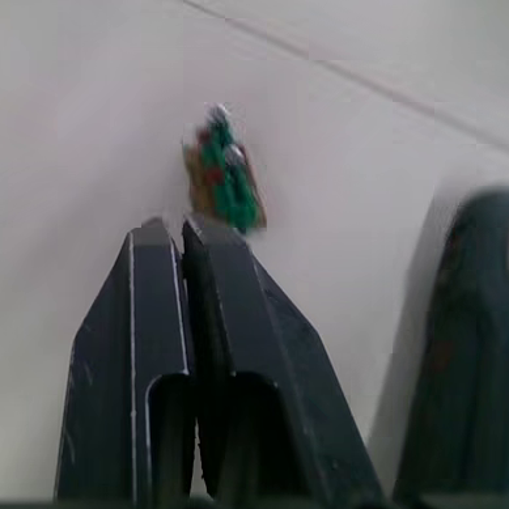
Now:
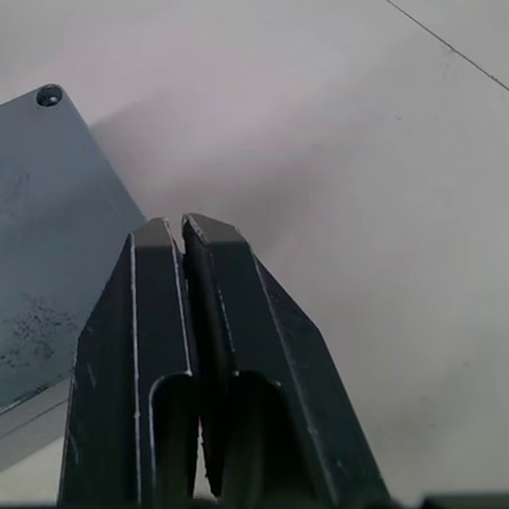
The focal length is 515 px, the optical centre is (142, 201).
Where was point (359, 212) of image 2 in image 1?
[14, 63]
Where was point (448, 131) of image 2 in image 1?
[72, 2]
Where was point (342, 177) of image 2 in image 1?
[0, 45]
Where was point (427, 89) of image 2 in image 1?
out of view
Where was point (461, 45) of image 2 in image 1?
out of view
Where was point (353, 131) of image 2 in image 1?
[6, 16]
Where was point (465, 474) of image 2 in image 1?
[94, 183]
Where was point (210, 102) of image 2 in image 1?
out of view
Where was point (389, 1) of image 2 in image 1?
out of view
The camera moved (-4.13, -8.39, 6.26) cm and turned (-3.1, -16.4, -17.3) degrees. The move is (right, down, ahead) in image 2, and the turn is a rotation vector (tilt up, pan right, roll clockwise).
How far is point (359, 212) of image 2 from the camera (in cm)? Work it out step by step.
In image 1: (14, 63)
Lens distortion: small
With the camera's turn undone = (14, 63) rotated by (3.1, 16.4, 17.3) degrees = (212, 26)
Disparity in y = 26 − 212 = -186 px
Pixels from centre = 26 − 201 = -175 px
Depth = (focal length × move down − pixels from centre × move ahead) / disparity = (515 × (-8.39) − (-175) × 6.26) / (-186) = (-4320.85 − (-1095.5)) / (-186) = -3225.35 / (-186) = 17.3 cm
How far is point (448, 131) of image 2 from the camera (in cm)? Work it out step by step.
In image 1: (72, 2)
Lens distortion: small
With the camera's turn undone = (72, 2) rotated by (3.1, 16.4, 17.3) degrees = (288, -24)
Disparity in x = 288 − 448 = -160 px
Pixels from centre = 288 − 142 = 146 px
Depth = (focal length × move right − pixels from centre × move ahead) / disparity = (515 × (-4.13) − 146 × 6.26) / (-160) = (-2126.95 − 913.96) / (-160) = -3040.91 / (-160) = 19.0 cm
